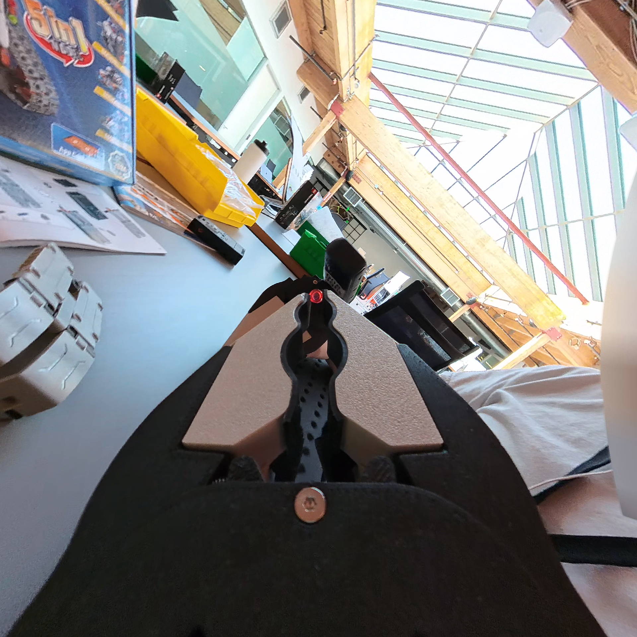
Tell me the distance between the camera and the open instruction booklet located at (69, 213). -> About 270 millimetres.
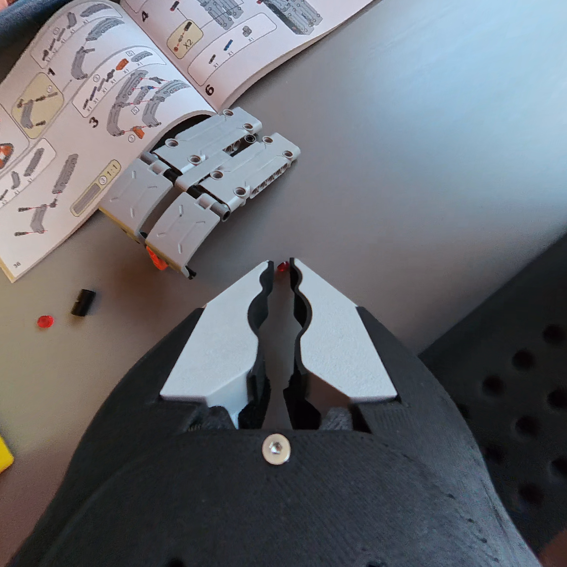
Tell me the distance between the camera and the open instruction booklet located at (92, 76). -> About 157 millimetres.
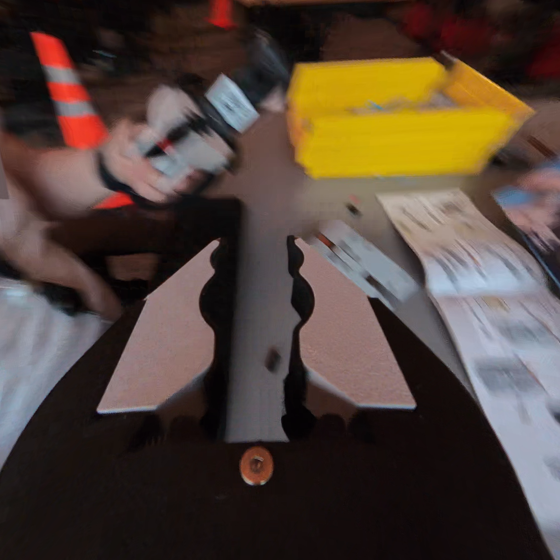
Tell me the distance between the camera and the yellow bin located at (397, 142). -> About 411 millimetres.
